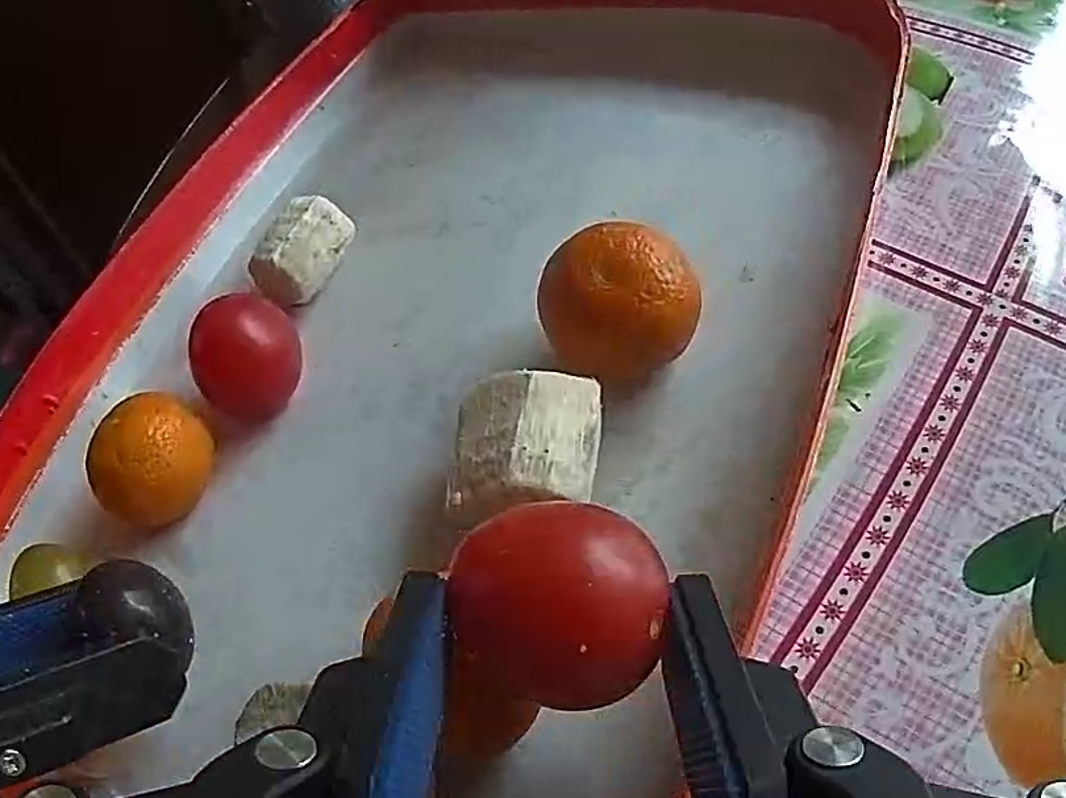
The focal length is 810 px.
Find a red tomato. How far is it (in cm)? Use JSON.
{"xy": [561, 604], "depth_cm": 10.5}
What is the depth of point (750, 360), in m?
0.18
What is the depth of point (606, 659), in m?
0.10
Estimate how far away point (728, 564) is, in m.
0.16
